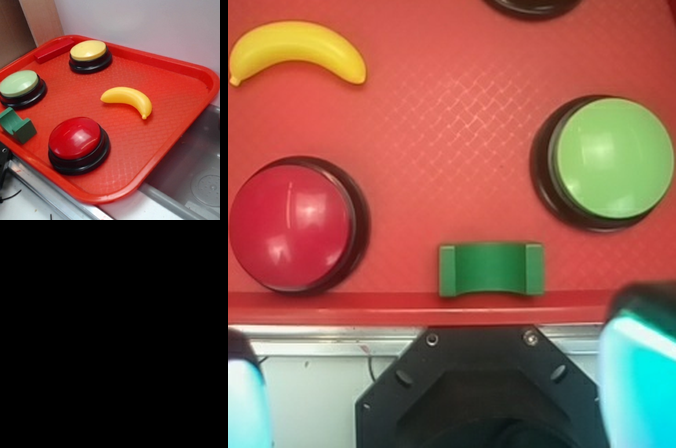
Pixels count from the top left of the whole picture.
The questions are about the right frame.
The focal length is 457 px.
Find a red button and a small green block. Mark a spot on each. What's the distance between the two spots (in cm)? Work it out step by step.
Red button: at (290, 224), depth ≈ 25.2 cm
Small green block: at (490, 270), depth ≈ 26.6 cm
Offset across the image ≈ 11.6 cm
Depth offset = 26.6 - 25.2 = 1.4 cm
Total distance = √(offset across the image² + depth offset²) = √(11.6² + 1.4²) = 11.7 cm
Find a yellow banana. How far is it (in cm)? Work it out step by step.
Pixel: (296, 52)
Edge pixels: (230, 54), (359, 52)
Apparent span = √((359 - 230)² + (54 - 52)²) = 129 px
Real span ≈ 8.2 cm
Depth = focal length · real span / apparent span = 457 · 8.2 / 129 = 29.0 cm
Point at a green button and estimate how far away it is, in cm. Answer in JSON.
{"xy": [613, 159], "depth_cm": 25.8}
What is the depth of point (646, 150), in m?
0.259
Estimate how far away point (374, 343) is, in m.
0.282
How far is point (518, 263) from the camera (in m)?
0.269
